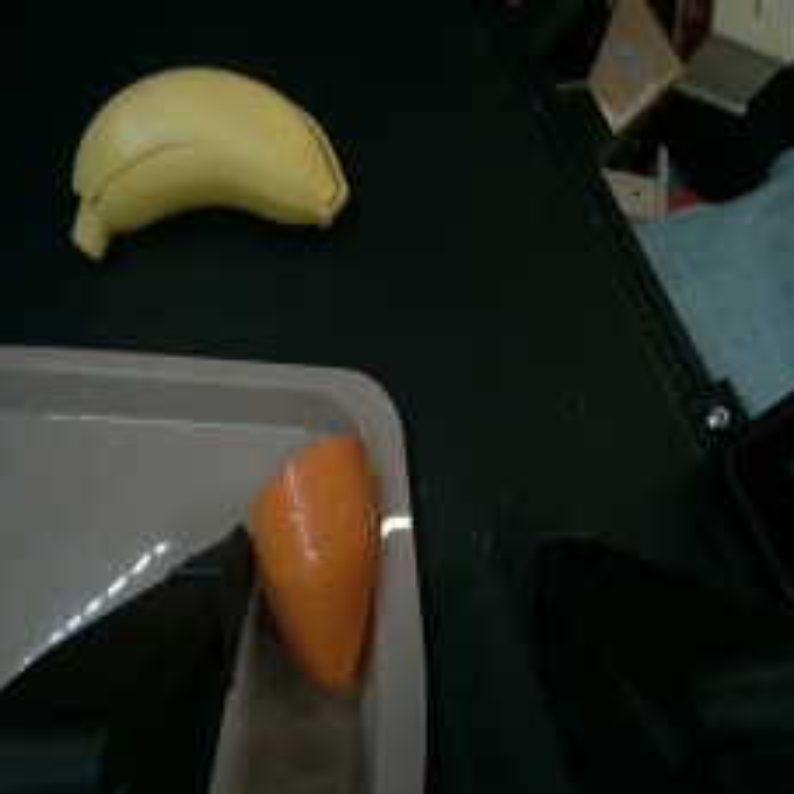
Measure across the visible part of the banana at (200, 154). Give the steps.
True size ≈ 8.8 cm
Endpoints: (75, 174), (324, 135)
Size in pixels = √((324 - 75)² + (174 - 135)²) = 252 px
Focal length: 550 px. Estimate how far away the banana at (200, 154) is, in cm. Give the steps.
Depth = focal length × true size / size in pixels = 550 × 8.8 / 252 = 19.2 cm
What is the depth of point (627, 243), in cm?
21.8
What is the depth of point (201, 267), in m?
0.206
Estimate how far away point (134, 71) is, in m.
0.233
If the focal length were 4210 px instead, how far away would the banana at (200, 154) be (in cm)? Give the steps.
Depth = focal length × true size / size in pixels = 4210 × 8.8 / 252 = 147.0 cm
